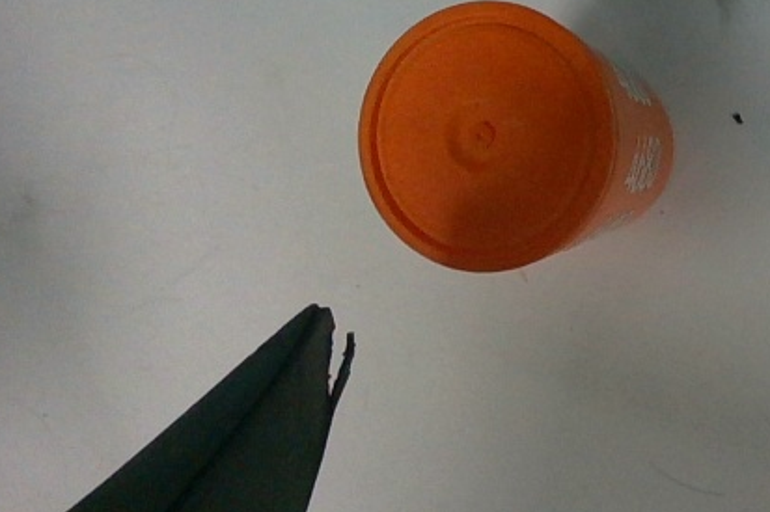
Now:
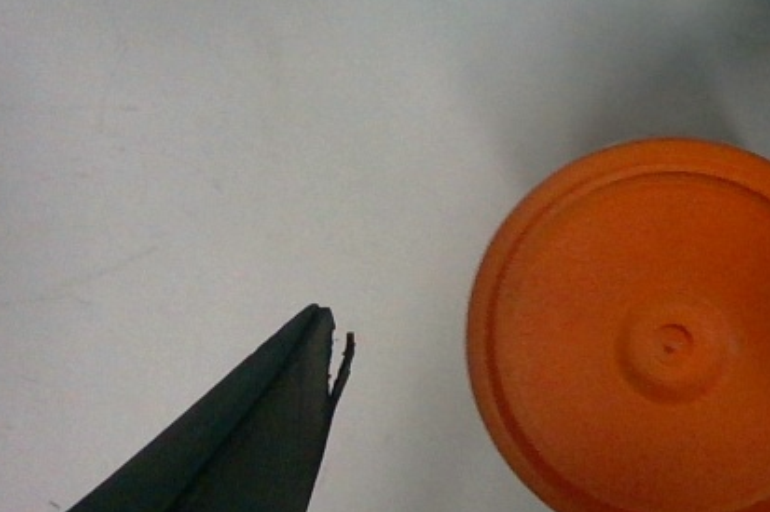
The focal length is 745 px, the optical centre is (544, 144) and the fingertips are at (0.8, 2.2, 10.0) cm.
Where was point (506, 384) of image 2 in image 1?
[390, 188]
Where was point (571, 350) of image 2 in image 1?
[423, 153]
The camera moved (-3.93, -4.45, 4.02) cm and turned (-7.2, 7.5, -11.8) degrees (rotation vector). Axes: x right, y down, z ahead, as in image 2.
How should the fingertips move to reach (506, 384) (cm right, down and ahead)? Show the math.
Same point in image 1: (390, 188)
Lens distortion: small
Without the rotation = (390, 188) rotated by (7.2, -7.5, 11.8) degrees = (289, 51)
Shift in y = 51 - 384 = -333 px
Pixels from centre = 51 - 144 = -93 px
Depth = (focal length * move down - pixels from centre * move ahead) / shift = (745 * (-4.45) - (-93) * 4.02) / (-333) = (-3315.25 - (-373.86)) / (-333) = -2941.39 / (-333) = 8.8 cm
Right of the camera = (x - centre x) * depth / focal length = (506 - 544) * 8.8 / 745 = -0.4 cm
Down from the camera = (y - centre y) * depth / focal length = (384 - 144) * 8.8 / 745 = 2.8 cm
From the fingertips = (right, down, depth) - fingertips = (-0.4, 2.8, 8.8) - (0.8, 2.2, 10.0) = (-1.2, 0.6, -1.2) cm
If I closed now, would that point be between the fingertips? yes
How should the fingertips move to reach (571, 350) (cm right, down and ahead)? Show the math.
Same point in image 1: (423, 153)
Lens distortion: small
Without the rotation = (423, 153) rotated by (7.2, -7.5, 11.8) degrees = (330, 22)
Shift in y = 22 - 350 = -328 px
Pixels from centre = 22 - 144 = -122 px
Depth = (focal length * move down - pixels from centre * move ahead) / shift = (745 * (-4.45) - (-122) * 4.02) / (-328) = (-3315.25 - (-490.44)) / (-328) = -2824.81 / (-328) = 8.6 cm
Right of the camera = (x - centre x) * depth / focal length = (571 - 544) * 8.6 / 745 = 0.3 cm
Down from the camera = (y - centre y) * depth / focal length = (350 - 144) * 8.6 / 745 = 2.4 cm
From the fingertips = (right, down, depth) - fingertips = (0.3, 2.4, 8.6) - (0.8, 2.2, 10.0) = (-0.5, 0.2, -1.4) cm
If I closed now, would that point be between the fingertips? yes
